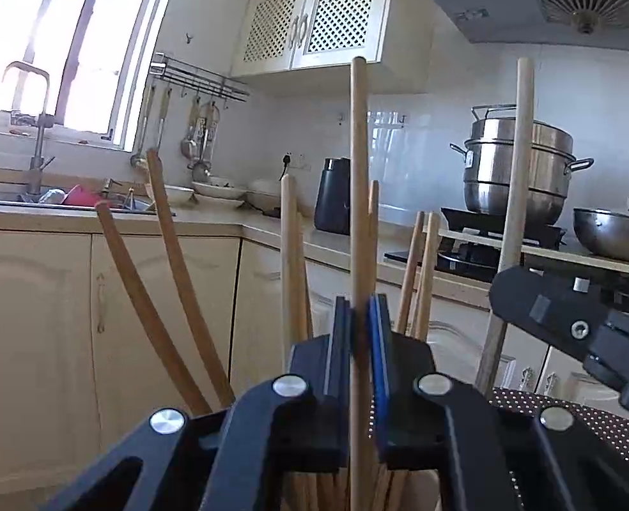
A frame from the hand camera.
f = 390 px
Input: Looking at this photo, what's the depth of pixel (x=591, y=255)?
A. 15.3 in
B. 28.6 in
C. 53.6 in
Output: B
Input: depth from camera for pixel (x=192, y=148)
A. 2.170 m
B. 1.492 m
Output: B
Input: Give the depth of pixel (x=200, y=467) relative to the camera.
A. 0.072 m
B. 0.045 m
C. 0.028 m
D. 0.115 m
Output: A
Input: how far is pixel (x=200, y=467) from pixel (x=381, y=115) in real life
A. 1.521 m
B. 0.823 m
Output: A
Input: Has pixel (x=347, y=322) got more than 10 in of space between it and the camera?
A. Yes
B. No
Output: B
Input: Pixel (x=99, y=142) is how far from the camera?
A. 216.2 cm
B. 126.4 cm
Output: B
